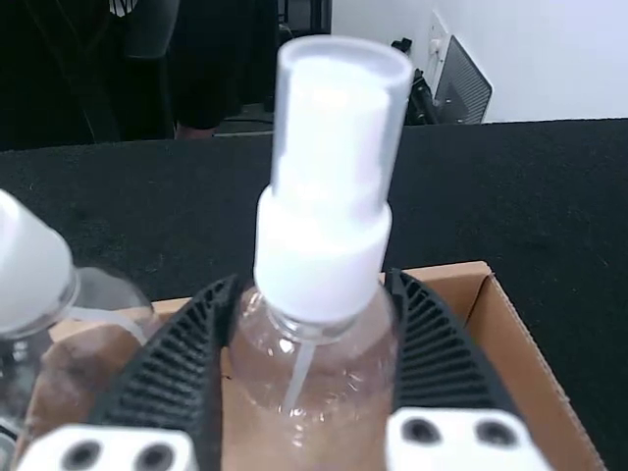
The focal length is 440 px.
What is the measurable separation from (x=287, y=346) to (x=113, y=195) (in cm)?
21.5

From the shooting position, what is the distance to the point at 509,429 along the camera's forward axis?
0.08m

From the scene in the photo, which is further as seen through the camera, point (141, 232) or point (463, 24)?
point (463, 24)

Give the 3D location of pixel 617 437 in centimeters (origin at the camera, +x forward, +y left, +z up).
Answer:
(18.1, -12.7, -8.5)

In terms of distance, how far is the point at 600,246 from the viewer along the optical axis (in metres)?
0.25

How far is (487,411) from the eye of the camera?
0.08 m

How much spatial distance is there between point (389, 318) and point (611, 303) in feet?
0.57

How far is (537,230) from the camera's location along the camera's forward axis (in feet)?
0.85

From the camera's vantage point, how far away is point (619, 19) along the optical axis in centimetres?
63.0

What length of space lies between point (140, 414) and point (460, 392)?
6.3cm

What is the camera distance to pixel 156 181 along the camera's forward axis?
288mm

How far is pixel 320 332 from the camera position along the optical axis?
103mm

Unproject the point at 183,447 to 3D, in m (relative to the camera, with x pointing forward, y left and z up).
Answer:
(0.076, 0.021, -0.037)

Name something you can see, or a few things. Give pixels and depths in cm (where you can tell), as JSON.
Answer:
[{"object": "cardboard box", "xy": [496, 299], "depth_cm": 20.8}, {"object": "capped bottle", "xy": [314, 373]}]

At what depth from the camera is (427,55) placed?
139.9 centimetres

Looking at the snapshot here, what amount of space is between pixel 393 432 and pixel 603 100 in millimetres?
792

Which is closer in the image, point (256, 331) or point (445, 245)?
point (256, 331)

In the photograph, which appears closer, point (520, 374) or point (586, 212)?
point (520, 374)
